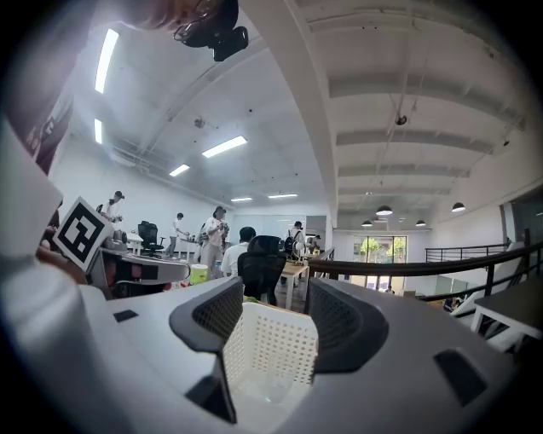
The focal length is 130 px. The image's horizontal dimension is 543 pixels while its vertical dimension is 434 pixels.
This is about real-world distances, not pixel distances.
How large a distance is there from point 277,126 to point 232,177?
132.05 inches

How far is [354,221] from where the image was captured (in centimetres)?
525.7

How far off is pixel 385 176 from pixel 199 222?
25.730 feet

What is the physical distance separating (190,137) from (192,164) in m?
1.58

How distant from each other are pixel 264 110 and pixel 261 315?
311.1 cm

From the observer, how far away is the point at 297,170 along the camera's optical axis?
4334 mm

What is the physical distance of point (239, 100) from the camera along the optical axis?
1.99m

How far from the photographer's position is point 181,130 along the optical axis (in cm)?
268.5

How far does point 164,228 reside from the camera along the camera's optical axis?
4461 millimetres

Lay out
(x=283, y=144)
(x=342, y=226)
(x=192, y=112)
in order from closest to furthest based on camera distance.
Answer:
1. (x=192, y=112)
2. (x=283, y=144)
3. (x=342, y=226)

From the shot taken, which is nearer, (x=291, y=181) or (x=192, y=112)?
(x=192, y=112)

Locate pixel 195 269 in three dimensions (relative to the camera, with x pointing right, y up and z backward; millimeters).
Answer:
(-400, -276, -602)

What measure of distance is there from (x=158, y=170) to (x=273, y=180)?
4842 mm

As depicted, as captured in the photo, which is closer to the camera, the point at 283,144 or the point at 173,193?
the point at 283,144

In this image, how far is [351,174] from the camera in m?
3.67

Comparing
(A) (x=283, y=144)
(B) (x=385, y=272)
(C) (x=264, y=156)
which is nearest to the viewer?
(B) (x=385, y=272)

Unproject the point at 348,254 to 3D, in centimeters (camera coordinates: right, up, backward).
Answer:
(336.8, -165.5, -506.3)

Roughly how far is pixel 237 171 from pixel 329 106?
12.632ft

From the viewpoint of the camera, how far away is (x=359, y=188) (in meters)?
4.48

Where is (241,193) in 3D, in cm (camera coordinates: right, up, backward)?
(-156.0, 120.2, -664.8)

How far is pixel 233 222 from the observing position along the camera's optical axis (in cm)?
672.2

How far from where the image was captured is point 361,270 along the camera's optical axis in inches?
26.10

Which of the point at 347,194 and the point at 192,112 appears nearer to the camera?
the point at 192,112
